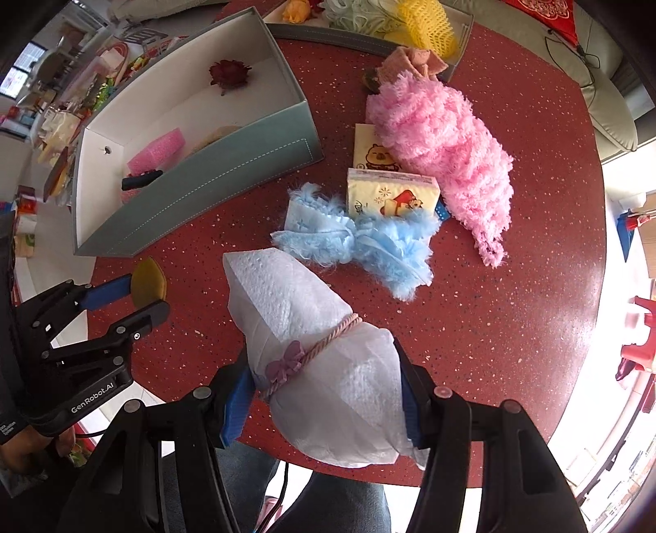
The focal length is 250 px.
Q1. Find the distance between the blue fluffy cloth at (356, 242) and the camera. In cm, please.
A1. About 20 centimetres

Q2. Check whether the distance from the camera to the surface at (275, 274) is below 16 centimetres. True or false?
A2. True

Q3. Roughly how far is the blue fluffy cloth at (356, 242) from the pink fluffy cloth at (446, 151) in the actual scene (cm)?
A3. About 11 centimetres

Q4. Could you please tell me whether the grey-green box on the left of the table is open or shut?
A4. It is open.

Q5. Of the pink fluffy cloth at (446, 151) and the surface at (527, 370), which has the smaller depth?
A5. The pink fluffy cloth at (446, 151)

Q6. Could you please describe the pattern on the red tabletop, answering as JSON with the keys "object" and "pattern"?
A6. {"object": "red tabletop", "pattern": "speckled with small light flecks"}

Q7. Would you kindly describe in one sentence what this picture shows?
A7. A gripper holds a white cloth bundle tied with a pink cord over a speckled red table, with pink and blue fluffy items, small printed packs and an open box nearby.

